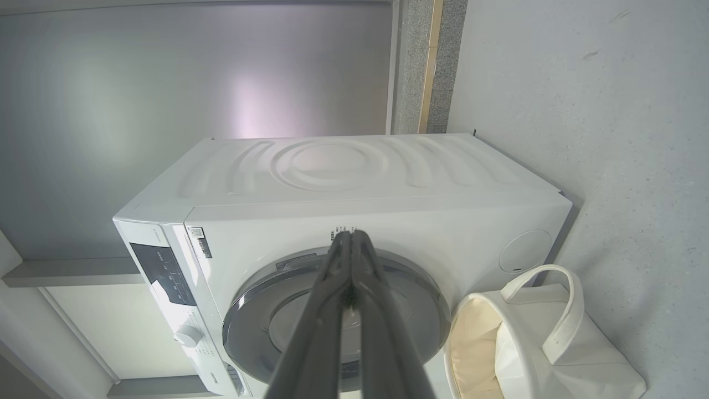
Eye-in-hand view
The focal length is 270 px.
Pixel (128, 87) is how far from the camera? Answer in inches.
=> Looks like 44.0 inches.
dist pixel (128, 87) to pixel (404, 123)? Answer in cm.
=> About 116.5 centimeters.
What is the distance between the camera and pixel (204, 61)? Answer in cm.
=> 111.2 centimeters.
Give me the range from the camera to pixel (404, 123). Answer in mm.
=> Its depth is about 1125 millimeters.
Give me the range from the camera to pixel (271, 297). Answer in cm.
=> Somewhere near 49.5 centimeters.
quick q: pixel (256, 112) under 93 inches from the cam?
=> yes
